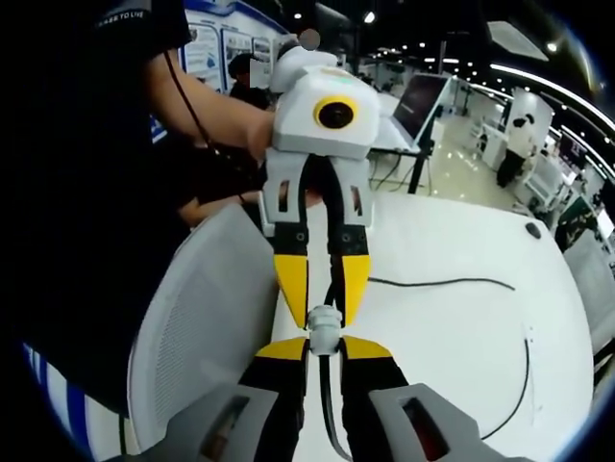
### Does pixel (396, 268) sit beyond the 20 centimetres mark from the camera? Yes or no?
yes

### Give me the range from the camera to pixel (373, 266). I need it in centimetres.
I'd say 40.6 centimetres.

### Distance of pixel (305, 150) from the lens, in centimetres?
Maybe 14.3 centimetres.

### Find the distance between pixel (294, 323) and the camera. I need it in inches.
Looks like 12.7 inches.

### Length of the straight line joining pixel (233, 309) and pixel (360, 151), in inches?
~11.6 inches

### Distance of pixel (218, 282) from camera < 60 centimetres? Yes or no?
yes

